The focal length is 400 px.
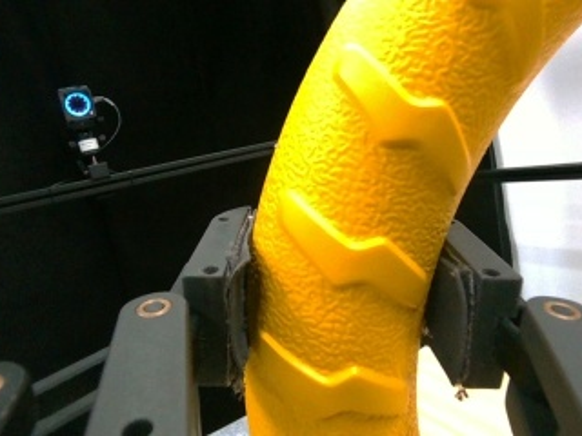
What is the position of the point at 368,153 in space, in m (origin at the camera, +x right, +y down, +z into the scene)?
(0.014, -0.012, 0.070)

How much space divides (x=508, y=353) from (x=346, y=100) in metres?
0.06

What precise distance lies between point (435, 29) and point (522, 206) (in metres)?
1.86

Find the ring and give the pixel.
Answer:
[361, 237]

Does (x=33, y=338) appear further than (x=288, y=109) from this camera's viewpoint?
No

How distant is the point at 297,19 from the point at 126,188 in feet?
2.70

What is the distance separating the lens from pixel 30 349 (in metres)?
1.04

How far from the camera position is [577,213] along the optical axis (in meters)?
1.50

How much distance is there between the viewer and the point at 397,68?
67 millimetres

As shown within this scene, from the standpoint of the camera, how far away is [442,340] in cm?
8.4

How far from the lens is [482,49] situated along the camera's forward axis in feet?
0.21

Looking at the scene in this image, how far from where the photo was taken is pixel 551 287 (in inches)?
65.84

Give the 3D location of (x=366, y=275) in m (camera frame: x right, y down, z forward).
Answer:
(0.014, 0.011, 0.075)

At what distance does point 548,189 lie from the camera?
155.9 centimetres

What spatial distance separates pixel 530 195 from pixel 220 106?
129.7cm

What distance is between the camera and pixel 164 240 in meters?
1.21

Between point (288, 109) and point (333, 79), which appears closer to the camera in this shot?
point (333, 79)

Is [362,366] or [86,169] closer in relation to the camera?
[362,366]
